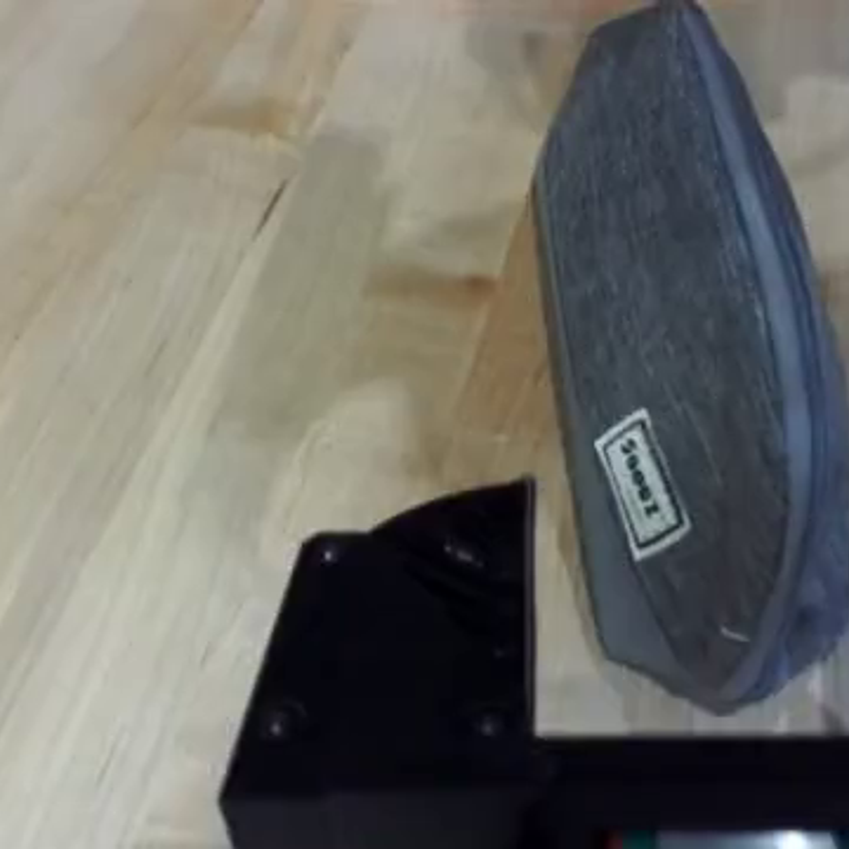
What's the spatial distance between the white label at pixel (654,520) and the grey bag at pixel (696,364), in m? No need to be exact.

They're about 0.04 m apart.

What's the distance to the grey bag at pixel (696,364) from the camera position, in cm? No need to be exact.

22 cm or so.

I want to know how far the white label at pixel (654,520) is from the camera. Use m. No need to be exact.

About 0.22 m from the camera.

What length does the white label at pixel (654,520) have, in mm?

Maybe 35 mm.

